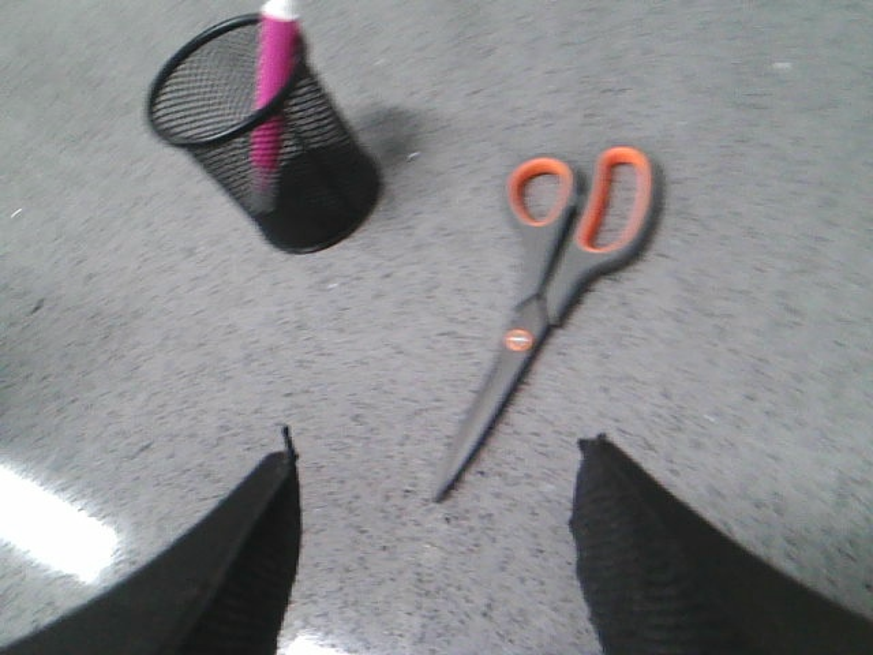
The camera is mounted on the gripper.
side offset from the fingertips to the scissors ... 0.06 metres to the right
fingertip advance needed to reach the scissors ... 0.20 metres
